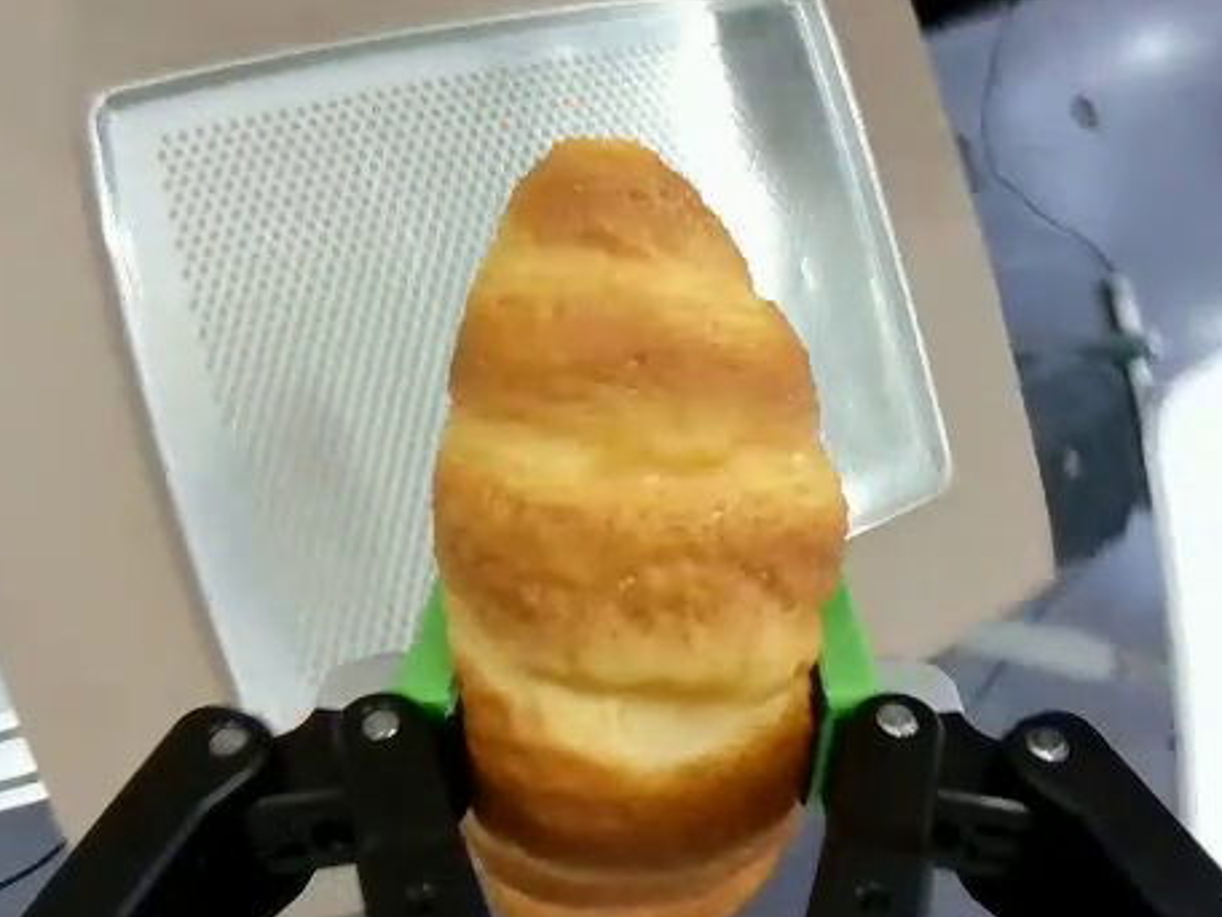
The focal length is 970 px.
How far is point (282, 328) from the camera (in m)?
0.421
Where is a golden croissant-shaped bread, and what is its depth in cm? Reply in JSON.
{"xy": [641, 508], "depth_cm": 10.1}
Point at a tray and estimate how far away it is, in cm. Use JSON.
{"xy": [301, 205], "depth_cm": 43.0}
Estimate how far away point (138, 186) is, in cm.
40.0
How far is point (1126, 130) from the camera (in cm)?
198.5
